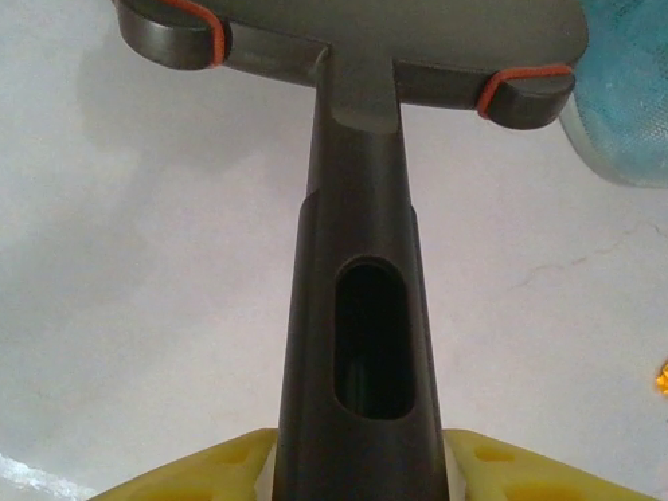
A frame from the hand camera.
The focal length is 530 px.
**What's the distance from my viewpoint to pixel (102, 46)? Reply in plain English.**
The photo places pixel (102, 46) at a depth of 9.7 in.

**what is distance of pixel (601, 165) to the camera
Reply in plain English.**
By my estimate, pixel (601, 165) is 15.5 in from the camera.

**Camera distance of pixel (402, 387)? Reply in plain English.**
Measured from the camera, pixel (402, 387) is 3.2 in away.

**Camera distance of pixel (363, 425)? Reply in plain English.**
Pixel (363, 425) appears at a camera distance of 2.9 in.

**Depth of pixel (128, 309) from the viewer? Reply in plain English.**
The z-distance from the camera to pixel (128, 309) is 10.3 in.

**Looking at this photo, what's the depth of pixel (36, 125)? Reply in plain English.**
Pixel (36, 125) has a depth from the camera of 9.3 in.

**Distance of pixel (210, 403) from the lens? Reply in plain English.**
The estimated depth of pixel (210, 403) from the camera is 11.2 in.

